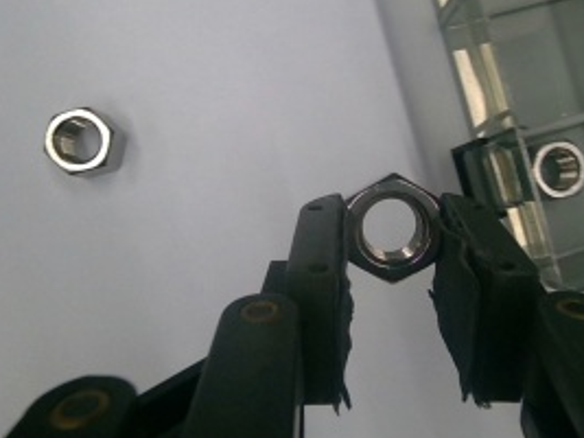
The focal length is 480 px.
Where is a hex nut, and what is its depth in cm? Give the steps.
Pixel: (77, 121)
Endpoints: (84, 108), (84, 176)
Size in the image = 176 - 108 = 68 px
Real size ≈ 2.2 cm
Depth = focal length × real size / size in the image = 480 × 2.2 / 68 = 15.5 cm
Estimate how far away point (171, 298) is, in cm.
16.8
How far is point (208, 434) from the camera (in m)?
0.047
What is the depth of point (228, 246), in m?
0.170
